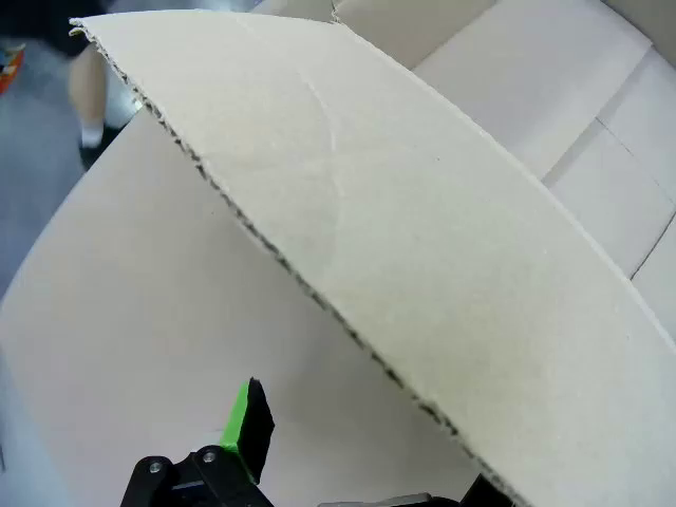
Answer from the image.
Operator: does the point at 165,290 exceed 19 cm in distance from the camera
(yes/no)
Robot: Yes
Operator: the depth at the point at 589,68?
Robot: It's about 23.0 cm away.
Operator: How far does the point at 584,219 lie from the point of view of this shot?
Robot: The point at 584,219 sits about 22.0 cm away.
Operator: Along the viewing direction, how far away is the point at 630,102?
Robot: 22.0 cm or so.
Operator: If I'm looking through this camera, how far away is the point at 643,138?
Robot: It's about 21.5 cm away.
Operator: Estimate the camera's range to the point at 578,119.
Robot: It's about 22.8 cm away.
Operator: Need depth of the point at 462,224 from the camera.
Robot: 9.7 cm.
